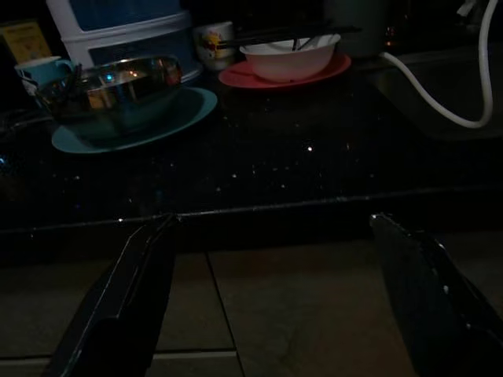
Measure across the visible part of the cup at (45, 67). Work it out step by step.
Actual size ~ 8.3 cm
Edges: (23, 82), (60, 58)
Apparent size = sqrt((60 - 23)**2 + (82 - 58)**2) = 44 px
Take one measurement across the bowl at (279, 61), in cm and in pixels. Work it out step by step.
Actual size ~ 12.7 cm
Edges: (250, 65), (331, 55)
Apparent size = sqrt((331 - 250)**2 + (65 - 55)**2) = 82 px
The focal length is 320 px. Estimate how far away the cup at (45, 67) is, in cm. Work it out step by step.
Distance from the camera = focal length * actual size / apparent size = 320 * 8.3 / 44 = 60.4 cm
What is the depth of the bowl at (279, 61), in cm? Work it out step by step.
Distance from the camera = focal length * actual size / apparent size = 320 * 12.7 / 82 = 49.6 cm
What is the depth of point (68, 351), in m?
0.058
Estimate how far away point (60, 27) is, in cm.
52.2
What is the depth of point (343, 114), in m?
0.385
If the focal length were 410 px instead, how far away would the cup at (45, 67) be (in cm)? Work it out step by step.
Distance from the camera = focal length * actual size / apparent size = 410 * 8.3 / 44 = 77.3 cm
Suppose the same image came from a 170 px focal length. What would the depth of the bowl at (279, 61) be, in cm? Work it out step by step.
Distance from the camera = focal length * actual size / apparent size = 170 * 12.7 / 82 = 26.3 cm
